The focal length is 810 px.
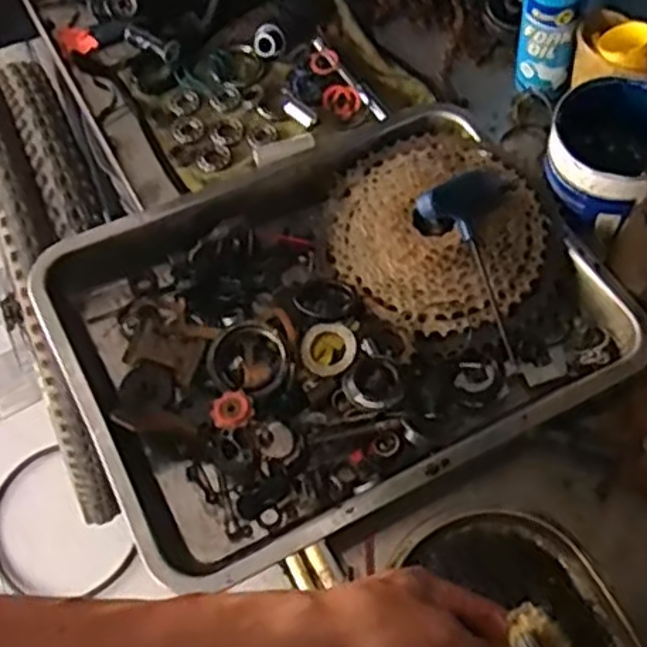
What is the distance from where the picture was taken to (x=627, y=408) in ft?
1.997

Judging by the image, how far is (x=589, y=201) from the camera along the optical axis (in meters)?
0.635

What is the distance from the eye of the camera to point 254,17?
79.3 cm

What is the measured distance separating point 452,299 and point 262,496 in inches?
8.07

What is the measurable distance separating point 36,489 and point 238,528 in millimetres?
1068

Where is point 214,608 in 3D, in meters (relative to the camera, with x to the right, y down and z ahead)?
(-0.057, 0.148, 0.418)

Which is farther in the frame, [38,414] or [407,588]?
[38,414]

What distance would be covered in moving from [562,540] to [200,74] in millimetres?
526

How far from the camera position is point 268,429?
0.592 m

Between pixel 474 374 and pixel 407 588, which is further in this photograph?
pixel 474 374

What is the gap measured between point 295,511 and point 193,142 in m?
0.361

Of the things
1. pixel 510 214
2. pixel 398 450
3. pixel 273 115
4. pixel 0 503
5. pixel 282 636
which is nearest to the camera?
pixel 282 636

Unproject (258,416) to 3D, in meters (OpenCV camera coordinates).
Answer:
(-0.048, 0.069, 0.594)

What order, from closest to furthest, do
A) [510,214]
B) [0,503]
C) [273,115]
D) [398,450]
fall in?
[398,450], [510,214], [273,115], [0,503]

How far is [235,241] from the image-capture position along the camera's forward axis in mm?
645

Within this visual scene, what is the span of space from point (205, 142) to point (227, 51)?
0.107 m

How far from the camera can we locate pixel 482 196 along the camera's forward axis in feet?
2.008

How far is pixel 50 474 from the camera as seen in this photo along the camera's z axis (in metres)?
1.485

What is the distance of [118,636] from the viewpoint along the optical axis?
397 mm

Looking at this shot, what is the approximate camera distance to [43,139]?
0.981m

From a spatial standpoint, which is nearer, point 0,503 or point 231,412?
point 231,412

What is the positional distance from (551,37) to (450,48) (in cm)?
12.0

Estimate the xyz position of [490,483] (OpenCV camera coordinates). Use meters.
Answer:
(0.122, 0.117, 0.592)
